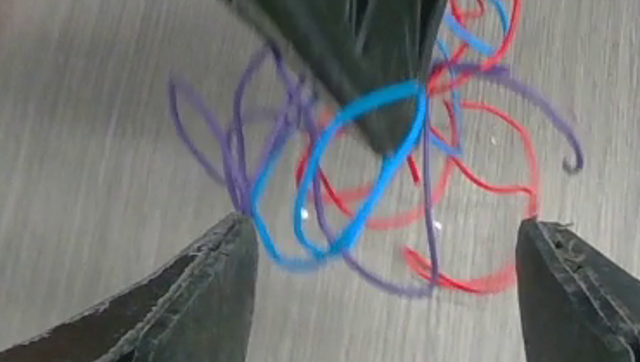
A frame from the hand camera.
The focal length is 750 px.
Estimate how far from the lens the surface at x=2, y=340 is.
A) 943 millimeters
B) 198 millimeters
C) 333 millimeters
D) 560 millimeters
C) 333 millimeters
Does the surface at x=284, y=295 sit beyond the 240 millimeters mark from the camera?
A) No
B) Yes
B) Yes
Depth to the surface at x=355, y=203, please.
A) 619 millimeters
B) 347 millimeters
B) 347 millimeters
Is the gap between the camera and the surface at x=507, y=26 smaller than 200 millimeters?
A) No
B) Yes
A) No
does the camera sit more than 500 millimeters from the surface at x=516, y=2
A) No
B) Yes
A) No
